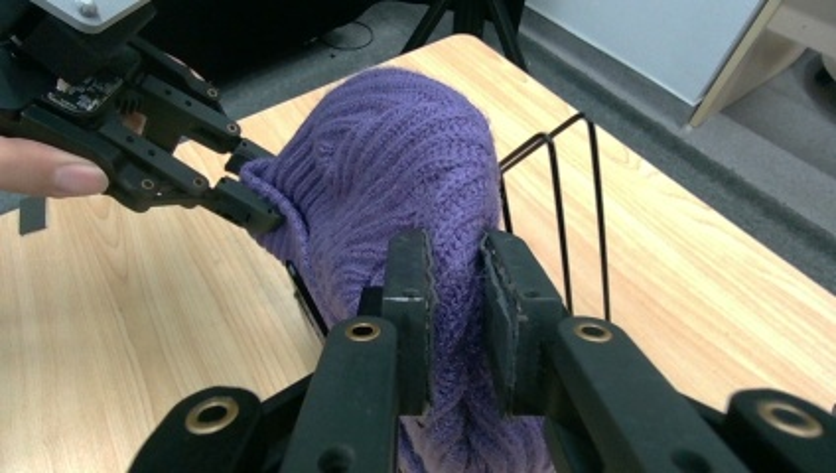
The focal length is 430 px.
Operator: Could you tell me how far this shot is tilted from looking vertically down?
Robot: 34 degrees
